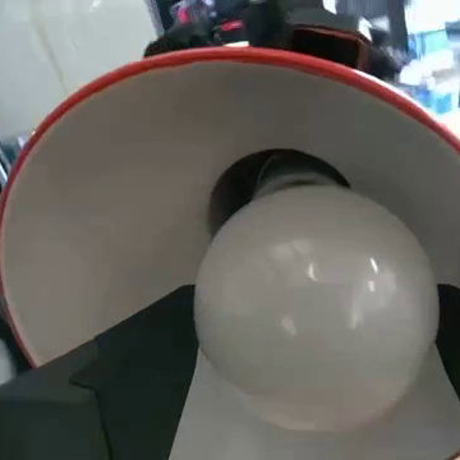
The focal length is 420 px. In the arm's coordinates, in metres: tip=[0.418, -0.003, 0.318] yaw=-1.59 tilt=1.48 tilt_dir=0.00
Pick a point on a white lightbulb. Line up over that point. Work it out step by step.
White lightbulb: at (311, 307)
Where the gripper would land: (320, 301)
Error right in the image ~ -0.001 m
Error up in the image ~ -0.026 m
Image right, in the arm's axes = (cos(yaw), sin(yaw)) = (cos(-1.59), sin(-1.59)) = (-0.019, -1.000)
Image up, in the arm's axes = (-sin(yaw), cos(yaw)) = (1.000, -0.019)
Move = error right * image right + error up * image up = -0.001 * (-0.019, -1.000) + (-0.026) * (1.000, -0.019) = (-0.026, 0.001) m
New position = tip + move = (0.418, -0.003) + (-0.026, 0.001) = (0.392, -0.002) m
Distance to move = sqrt((-0.026)**2 + 0.001**2) = 0.026 m
Already lined up (within 0.02 m)? 0.026 >= 0.02, so no
